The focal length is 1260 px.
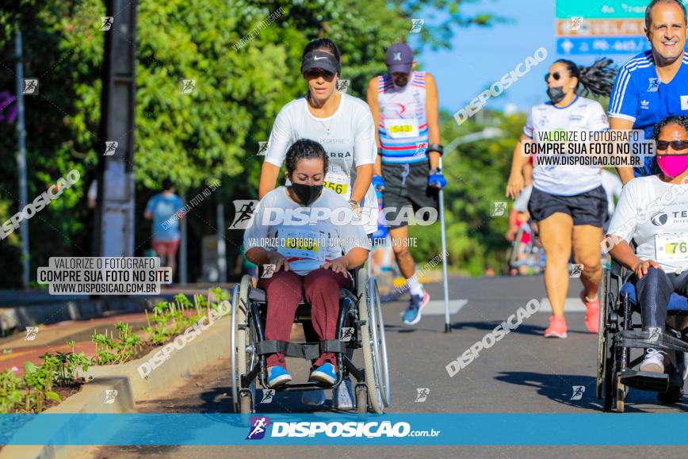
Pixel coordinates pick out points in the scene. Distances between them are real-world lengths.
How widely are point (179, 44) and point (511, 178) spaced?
13826mm

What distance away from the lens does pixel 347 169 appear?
7.81m

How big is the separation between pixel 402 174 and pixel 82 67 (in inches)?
506

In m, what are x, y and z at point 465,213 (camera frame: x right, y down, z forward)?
(6.27, -0.82, 64.95)

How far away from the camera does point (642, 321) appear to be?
255 inches

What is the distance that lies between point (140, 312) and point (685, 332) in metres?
8.76

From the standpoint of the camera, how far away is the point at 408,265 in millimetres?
11391

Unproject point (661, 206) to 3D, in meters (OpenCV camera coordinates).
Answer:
(1.74, -0.13, 6.92)

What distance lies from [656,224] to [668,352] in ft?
2.29

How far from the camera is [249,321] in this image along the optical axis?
6.66m

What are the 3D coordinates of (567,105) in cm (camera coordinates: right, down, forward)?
(191, -106, 1078)

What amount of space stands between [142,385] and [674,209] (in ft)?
11.0

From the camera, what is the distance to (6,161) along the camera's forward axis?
22.1 meters

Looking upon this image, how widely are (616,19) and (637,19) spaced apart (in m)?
0.39

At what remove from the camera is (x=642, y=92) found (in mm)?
7581

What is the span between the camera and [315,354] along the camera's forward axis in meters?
6.53

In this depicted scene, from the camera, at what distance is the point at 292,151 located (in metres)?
7.11

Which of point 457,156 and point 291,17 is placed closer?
point 291,17

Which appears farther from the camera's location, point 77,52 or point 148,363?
point 77,52

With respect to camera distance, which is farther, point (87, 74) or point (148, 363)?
point (87, 74)

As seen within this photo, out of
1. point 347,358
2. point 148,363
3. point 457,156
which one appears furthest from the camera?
point 457,156

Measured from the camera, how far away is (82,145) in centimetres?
2428

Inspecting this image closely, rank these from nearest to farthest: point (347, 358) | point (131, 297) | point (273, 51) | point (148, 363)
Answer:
1. point (347, 358)
2. point (148, 363)
3. point (131, 297)
4. point (273, 51)
